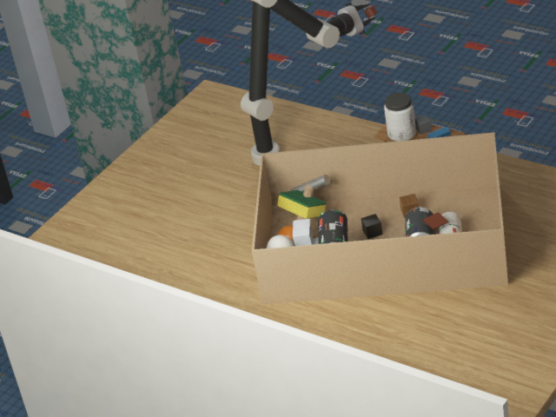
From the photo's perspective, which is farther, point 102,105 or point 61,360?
point 102,105

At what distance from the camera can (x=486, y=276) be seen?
4.00 metres

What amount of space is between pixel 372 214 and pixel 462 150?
28.4 centimetres

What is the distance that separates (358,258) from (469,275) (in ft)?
0.89

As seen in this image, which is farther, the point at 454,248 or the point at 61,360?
the point at 61,360

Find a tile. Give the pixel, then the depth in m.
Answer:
(435, 221), 4.127 m

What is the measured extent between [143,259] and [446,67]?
2318 millimetres

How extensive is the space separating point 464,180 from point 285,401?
0.82 meters

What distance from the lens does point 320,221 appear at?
4.09 metres

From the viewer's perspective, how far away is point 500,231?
3918mm

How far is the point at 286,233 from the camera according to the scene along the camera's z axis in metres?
4.20

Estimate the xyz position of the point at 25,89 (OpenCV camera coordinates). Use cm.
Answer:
(-94.3, -44.6, 622.7)

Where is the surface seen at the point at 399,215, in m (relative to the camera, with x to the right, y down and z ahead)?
(0.312, 0.017, 4.292)

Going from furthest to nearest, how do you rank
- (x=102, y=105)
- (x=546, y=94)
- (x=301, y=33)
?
(x=301, y=33) > (x=546, y=94) > (x=102, y=105)

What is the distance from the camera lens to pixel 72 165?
614.4 centimetres

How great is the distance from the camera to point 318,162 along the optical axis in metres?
4.31

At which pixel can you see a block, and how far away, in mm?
(423, 124), 4376 mm

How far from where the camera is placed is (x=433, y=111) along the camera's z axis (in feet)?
19.94

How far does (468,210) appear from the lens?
4.26 meters
